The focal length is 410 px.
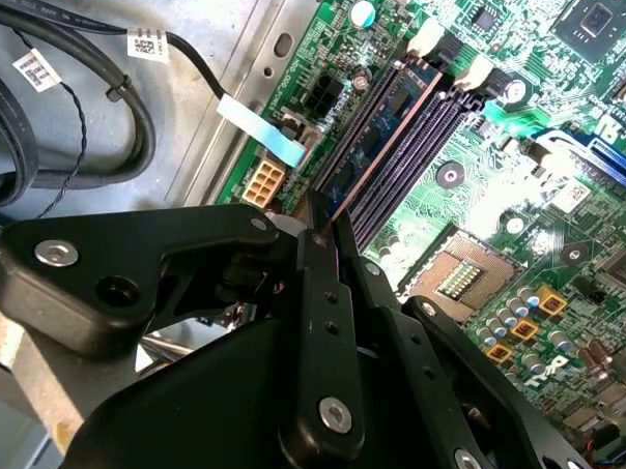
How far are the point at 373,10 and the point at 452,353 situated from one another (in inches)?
4.39

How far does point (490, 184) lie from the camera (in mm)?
175

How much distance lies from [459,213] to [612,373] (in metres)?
0.14

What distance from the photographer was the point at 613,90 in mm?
158

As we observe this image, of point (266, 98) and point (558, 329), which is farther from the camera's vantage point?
point (558, 329)

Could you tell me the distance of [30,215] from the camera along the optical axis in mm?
193

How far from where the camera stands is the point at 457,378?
101 millimetres

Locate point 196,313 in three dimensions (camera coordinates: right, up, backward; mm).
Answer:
(-30, -21, -107)

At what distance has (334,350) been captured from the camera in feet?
0.26

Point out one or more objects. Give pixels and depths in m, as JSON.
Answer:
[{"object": "ram", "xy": [382, 126], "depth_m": 0.156}]

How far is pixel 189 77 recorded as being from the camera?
6.58 inches

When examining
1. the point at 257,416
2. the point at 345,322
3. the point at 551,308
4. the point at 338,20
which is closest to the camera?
the point at 257,416

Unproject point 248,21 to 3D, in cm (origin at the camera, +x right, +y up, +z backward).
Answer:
(-2.5, 8.3, -15.8)

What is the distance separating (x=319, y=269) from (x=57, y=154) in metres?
0.14

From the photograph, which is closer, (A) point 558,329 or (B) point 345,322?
(B) point 345,322

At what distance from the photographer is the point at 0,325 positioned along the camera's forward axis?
6.7 cm

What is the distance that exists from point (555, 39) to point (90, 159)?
0.20 metres

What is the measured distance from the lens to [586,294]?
20.0 centimetres
